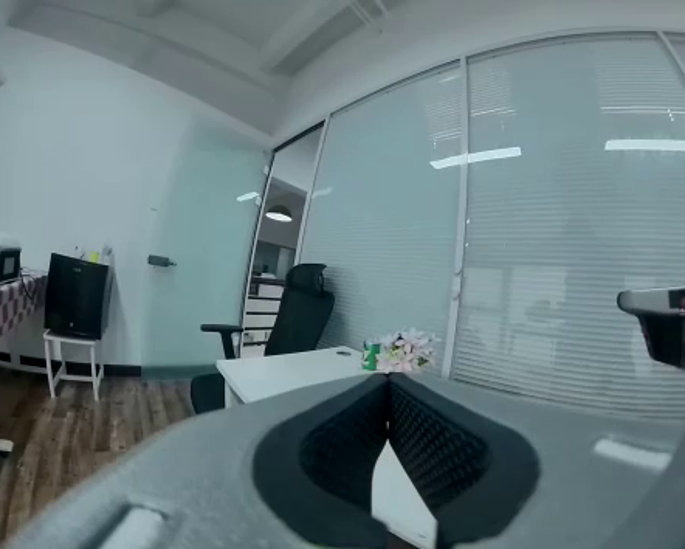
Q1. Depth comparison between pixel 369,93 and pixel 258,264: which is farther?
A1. Pixel 258,264.

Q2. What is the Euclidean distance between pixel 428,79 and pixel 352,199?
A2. 0.88 metres.

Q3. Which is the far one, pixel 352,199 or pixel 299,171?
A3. Pixel 299,171.

